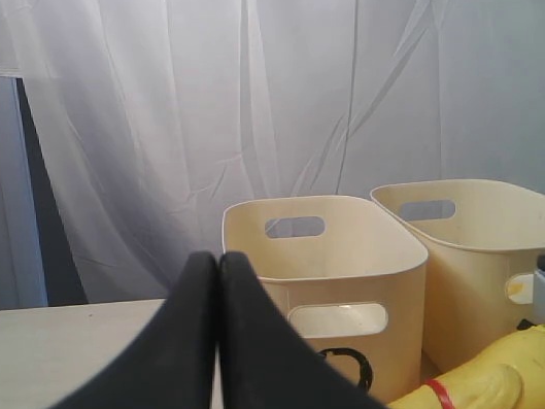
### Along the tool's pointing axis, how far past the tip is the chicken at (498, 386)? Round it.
Approx. 0.19 m.

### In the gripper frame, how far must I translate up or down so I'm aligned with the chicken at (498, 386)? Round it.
0.22 m down.

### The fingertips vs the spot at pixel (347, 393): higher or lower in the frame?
Higher.

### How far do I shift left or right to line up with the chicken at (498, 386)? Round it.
0.21 m right.

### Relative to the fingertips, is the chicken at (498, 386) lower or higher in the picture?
Lower.

